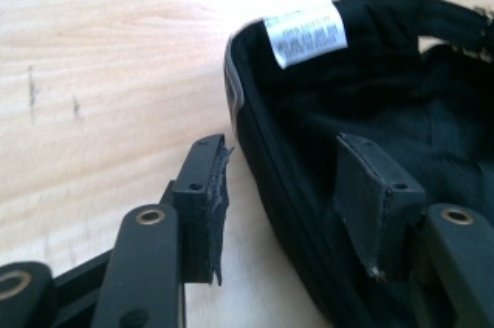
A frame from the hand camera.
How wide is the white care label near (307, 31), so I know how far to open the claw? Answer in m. It's about 0.019 metres across.
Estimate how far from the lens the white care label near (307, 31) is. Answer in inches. I'd say 5.2 inches.
